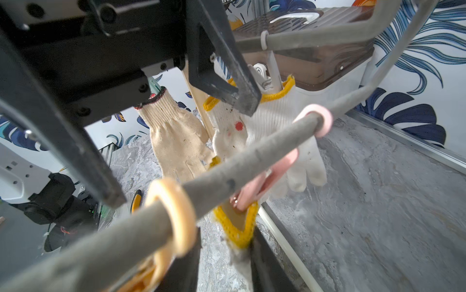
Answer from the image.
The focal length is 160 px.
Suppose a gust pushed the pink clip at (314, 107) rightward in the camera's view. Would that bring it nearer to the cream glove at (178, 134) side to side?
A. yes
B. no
B.
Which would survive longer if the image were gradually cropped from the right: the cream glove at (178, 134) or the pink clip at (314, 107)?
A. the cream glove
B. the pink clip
A.
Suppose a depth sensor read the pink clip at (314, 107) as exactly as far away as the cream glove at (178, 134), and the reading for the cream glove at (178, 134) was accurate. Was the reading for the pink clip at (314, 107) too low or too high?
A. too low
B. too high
B.
